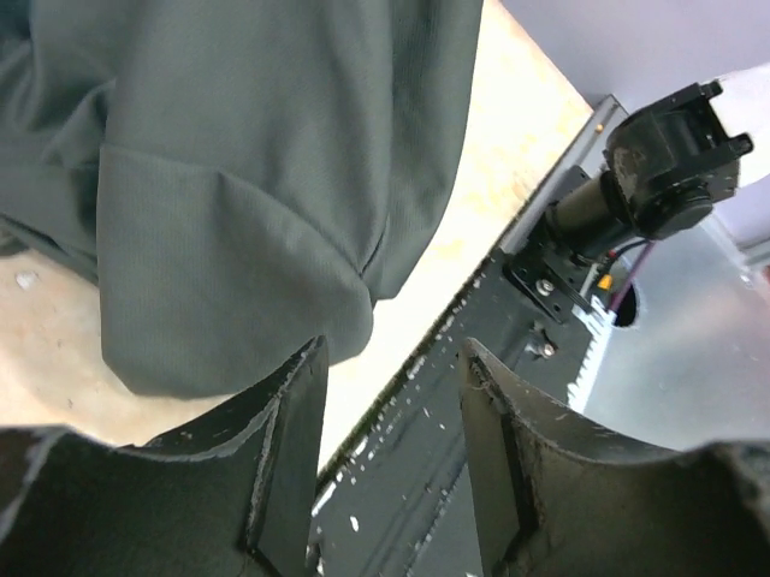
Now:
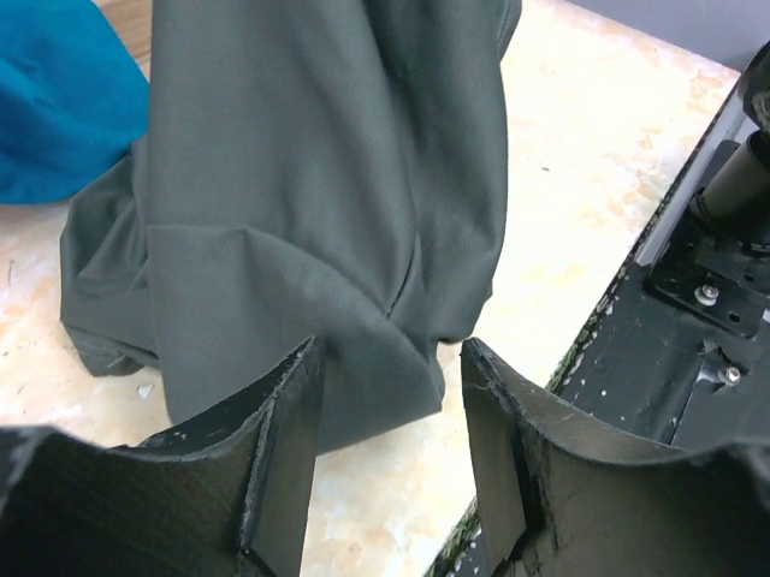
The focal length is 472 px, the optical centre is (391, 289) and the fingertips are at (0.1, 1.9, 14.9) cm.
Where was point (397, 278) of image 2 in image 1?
[371, 245]
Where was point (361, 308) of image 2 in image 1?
[338, 267]
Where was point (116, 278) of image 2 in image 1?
[4, 140]
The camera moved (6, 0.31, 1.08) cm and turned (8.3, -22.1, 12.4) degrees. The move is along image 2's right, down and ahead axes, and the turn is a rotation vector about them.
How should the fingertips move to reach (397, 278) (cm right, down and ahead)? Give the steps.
Same point in image 1: (371, 245)
Lens distortion: small
With the camera's turn undone = (371, 245) rotated by (-8.3, 22.1, -12.4) degrees = (556, 298)
Parallax in x = 556 - 397 = 159 px
Pixels from centre = 556 - 391 = 165 px
Depth = (focal length × move right - pixels from centre × move ahead) / parallax = (472 × 6 - 165 × 1.08) / 159 = (2832 - 178.2) / 159 = 2653.8 / 159 = 16.7 cm
Right of the camera = (x - centre x) × depth / focal length = (397 - 391) × 16.7 / 472 = 0.2 cm
Down from the camera = (y - centre y) × depth / focal length = (278 - 289) × 16.7 / 472 = -0.4 cm
From the fingertips = (right, down, depth) - fingertips = (0.2, -0.4, 16.7) - (0.1, 1.9, 14.9) = (0.1, -2.3, 1.8) cm
Between the fingers? no
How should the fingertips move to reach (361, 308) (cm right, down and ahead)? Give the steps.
Same point in image 1: (338, 267)
Lens distortion: small
With the camera's turn undone = (338, 267) rotated by (-8.3, 22.1, -12.4) degrees = (527, 328)
Parallax in x = 527 - 361 = 166 px
Pixels from centre = 527 - 391 = 136 px
Depth = (focal length × move right - pixels from centre × move ahead) / parallax = (472 × 6 - 136 × 1.08) / 166 = (2832 - 146.88) / 166 = 2685.12 / 166 = 16.2 cm
Right of the camera = (x - centre x) × depth / focal length = (361 - 391) × 16.2 / 472 = -1.0 cm
Down from the camera = (y - centre y) × depth / focal length = (308 - 289) × 16.2 / 472 = 0.7 cm
From the fingertips = (right, down, depth) - fingertips = (-1.0, 0.7, 16.2) - (0.1, 1.9, 14.9) = (-1.1, -1.2, 1.3) cm
Between the fingers? no
